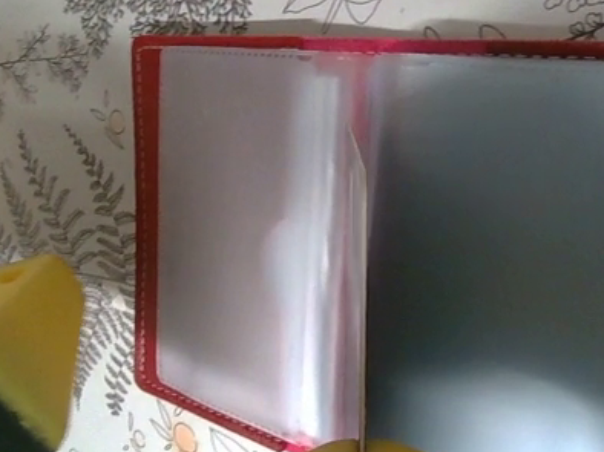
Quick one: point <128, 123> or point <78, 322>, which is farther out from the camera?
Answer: point <128, 123>
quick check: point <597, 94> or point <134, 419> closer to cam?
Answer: point <597, 94>
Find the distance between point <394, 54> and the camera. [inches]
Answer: 4.9 inches
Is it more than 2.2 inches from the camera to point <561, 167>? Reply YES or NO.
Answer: YES
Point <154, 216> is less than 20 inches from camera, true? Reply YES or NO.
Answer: YES
